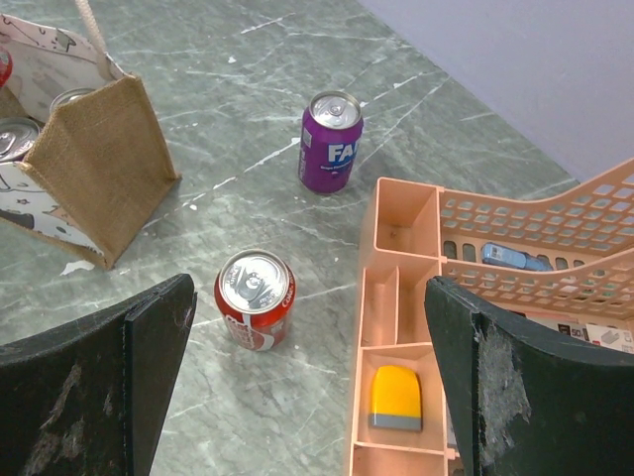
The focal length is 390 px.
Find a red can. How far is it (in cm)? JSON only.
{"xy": [255, 297], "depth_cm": 29.7}
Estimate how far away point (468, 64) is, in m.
0.59
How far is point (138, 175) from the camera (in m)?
0.42
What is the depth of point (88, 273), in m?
0.41
